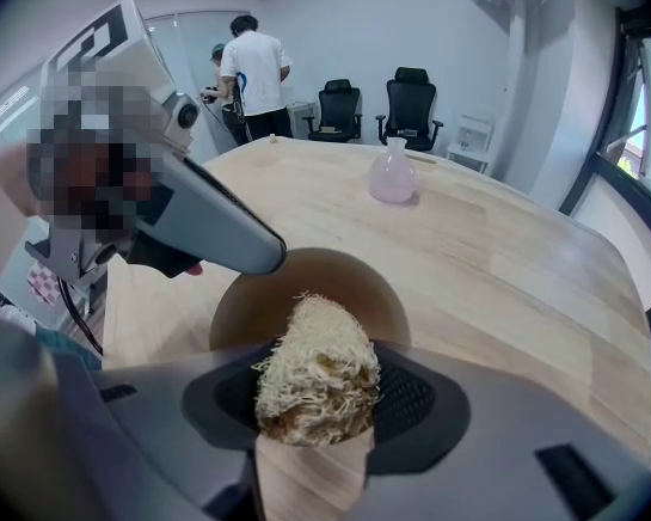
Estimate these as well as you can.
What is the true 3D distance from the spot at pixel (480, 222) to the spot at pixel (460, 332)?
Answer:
Straight line: 19.0 cm.
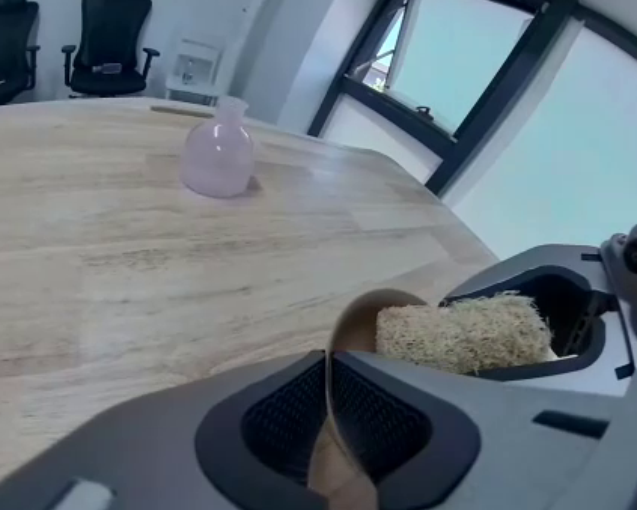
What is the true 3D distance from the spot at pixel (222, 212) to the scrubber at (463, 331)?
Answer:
Straight line: 21.2 cm.
